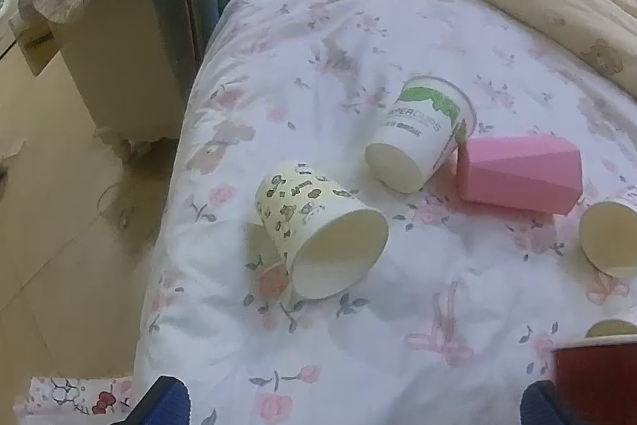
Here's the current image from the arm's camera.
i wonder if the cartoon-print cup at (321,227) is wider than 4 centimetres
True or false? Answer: true
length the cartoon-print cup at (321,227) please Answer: My estimate is 4 inches.
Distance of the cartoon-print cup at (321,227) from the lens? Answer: Its depth is about 8 inches.
